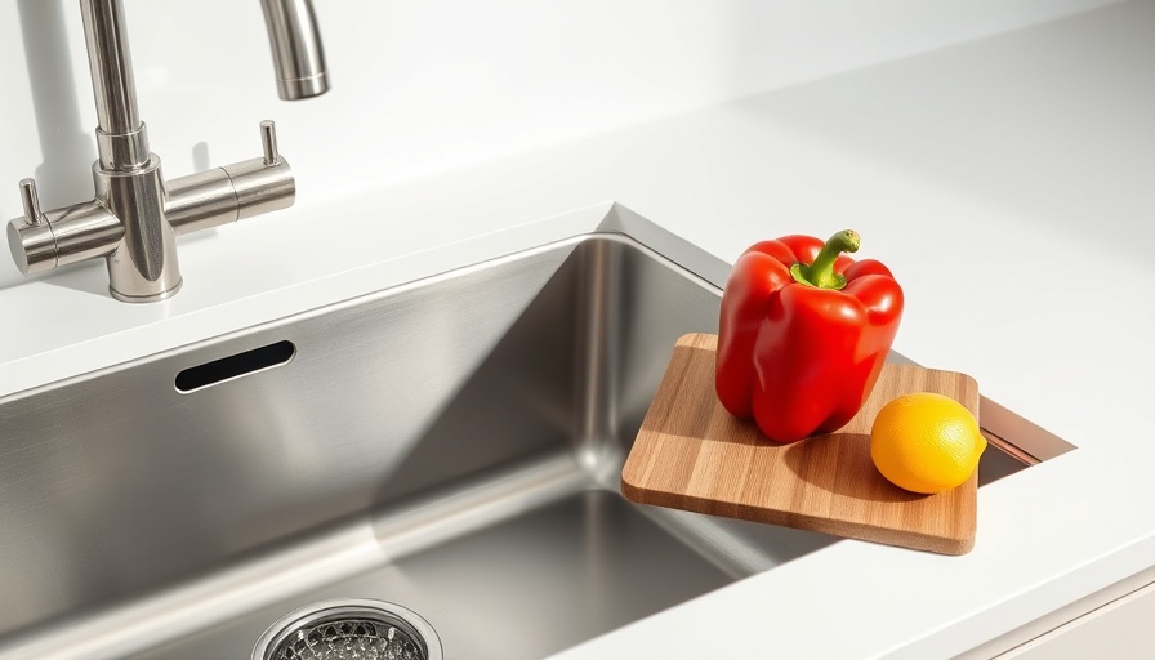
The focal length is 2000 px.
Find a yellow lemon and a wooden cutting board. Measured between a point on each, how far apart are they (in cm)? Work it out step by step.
Yellow lemon: pixel (926, 442), depth ≈ 105.2 cm
Wooden cutting board: pixel (797, 471), depth ≈ 111.5 cm
Difference across the image ≈ 6.4 cm
Depth difference = 111.5 - 105.2 = 6.3 cm
Straight-line distance = √(difference across the image² + depth difference²) = √(6.4² + 6.3²) = 9.0 cm
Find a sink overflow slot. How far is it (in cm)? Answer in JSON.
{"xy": [235, 366], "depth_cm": 127.4}
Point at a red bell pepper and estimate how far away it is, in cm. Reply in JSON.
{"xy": [805, 335], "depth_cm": 110.3}
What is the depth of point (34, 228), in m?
1.197
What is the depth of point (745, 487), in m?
1.103
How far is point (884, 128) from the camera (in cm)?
155.2
